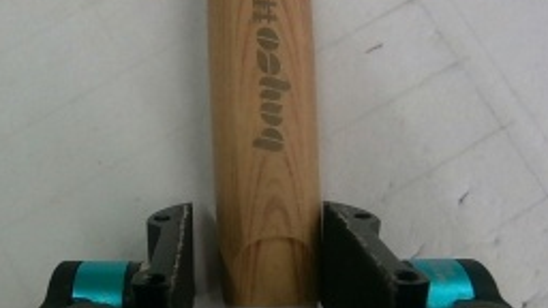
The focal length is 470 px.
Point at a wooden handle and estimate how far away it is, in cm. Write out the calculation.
Pixel: (266, 118)
Opposite edges: (215, 147), (318, 143)
Size in the image = √((318 − 215)² + (147 − 143)²) = 103 px
Actual size ≈ 2.0 cm
Distance = focal length × actual size / size in the image = 470 × 2.0 / 103 = 9.1 cm
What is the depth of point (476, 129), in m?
0.11
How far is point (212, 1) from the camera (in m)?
0.10
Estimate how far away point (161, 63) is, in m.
0.12
